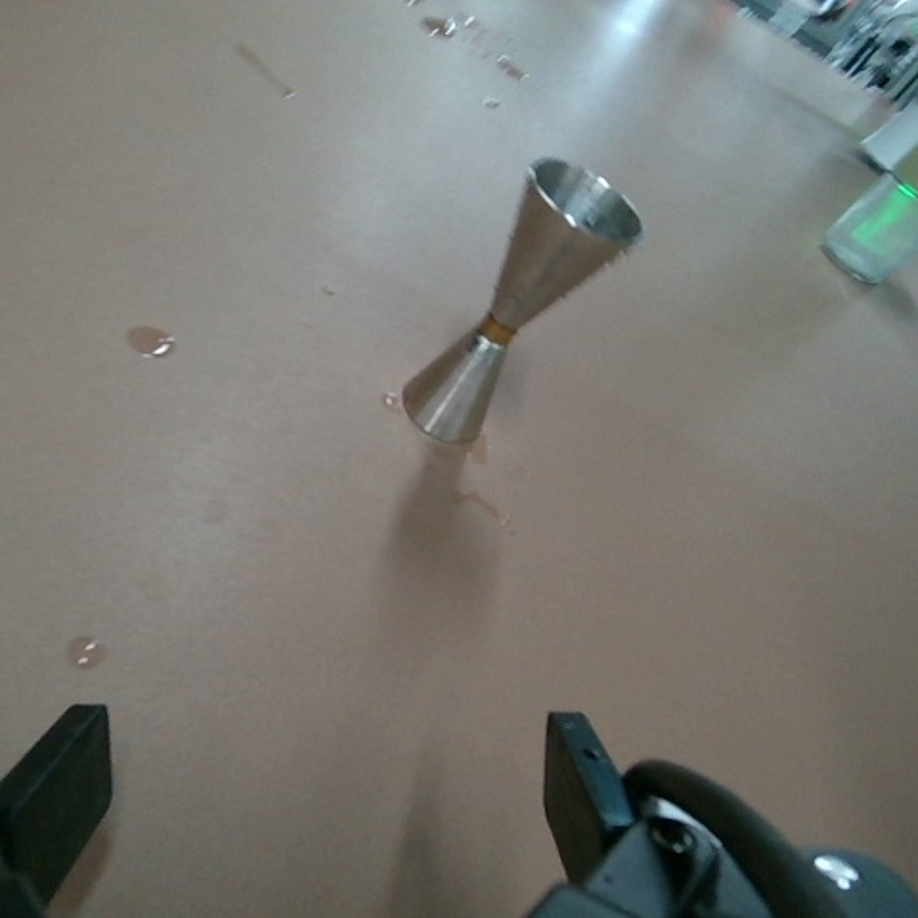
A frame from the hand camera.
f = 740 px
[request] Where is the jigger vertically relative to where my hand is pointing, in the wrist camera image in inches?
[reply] 4.6 inches up.
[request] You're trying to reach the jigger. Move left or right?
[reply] Right.
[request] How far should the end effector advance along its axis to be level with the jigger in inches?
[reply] 5.0 inches.
